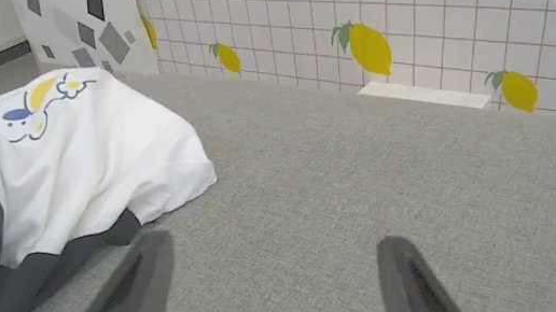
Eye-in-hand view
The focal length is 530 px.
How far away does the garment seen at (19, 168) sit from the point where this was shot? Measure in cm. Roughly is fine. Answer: Approx. 27 cm
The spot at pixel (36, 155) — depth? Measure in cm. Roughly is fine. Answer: Approx. 28 cm
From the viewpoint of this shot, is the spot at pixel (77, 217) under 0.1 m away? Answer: No
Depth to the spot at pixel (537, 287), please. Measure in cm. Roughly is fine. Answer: Approx. 22 cm
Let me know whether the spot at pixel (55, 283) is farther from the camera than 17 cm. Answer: Yes
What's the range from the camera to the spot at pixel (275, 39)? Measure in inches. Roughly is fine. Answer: Approx. 43 in
